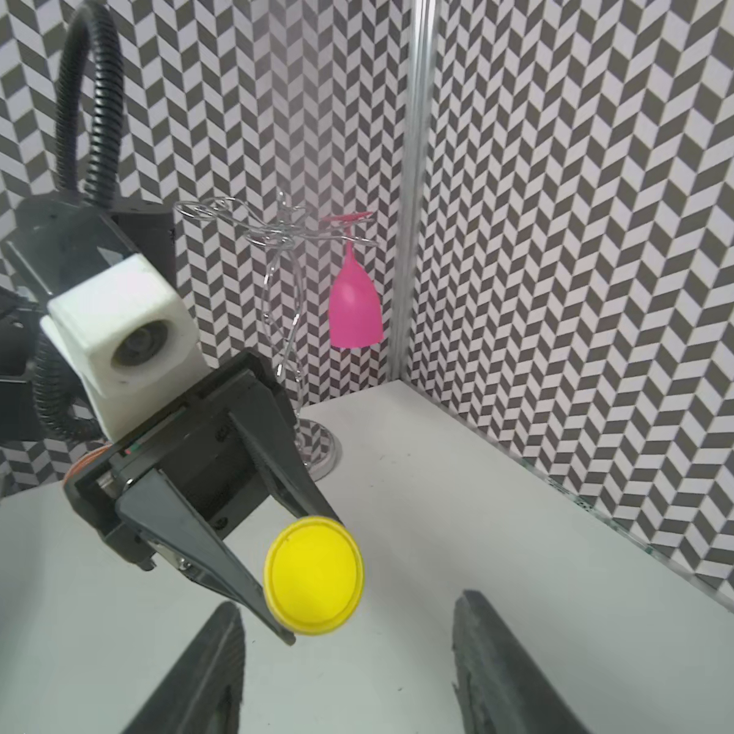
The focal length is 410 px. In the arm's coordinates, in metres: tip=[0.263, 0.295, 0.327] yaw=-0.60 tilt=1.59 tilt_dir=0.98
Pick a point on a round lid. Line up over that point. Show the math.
Round lid: pixel (313, 576)
Spot straight below the gripper: below the picture
Error right in the picture ~ -0.007 m
Error up in the picture ~ 0.032 m
Picture right, in the arm's axes = (cos(yaw), sin(yaw)) = (cos(-0.60), sin(-0.60)) = (0.825, -0.565)
Picture up, in the arm's axes = (-sin(yaw), cos(yaw)) = (0.565, 0.825)
Move = error right * picture right + error up * picture up = -0.007 * (0.825, -0.565) + 0.032 * (0.565, 0.825) = (0.012, 0.030) m
Goal = tip + move = (0.263, 0.295) + (0.012, 0.030) = (0.275, 0.325) m
Length of the move = sqrt(0.012**2 + 0.030**2) = 0.032 m
Already lined up (within 0.02 m)? 0.032 >= 0.02, so no
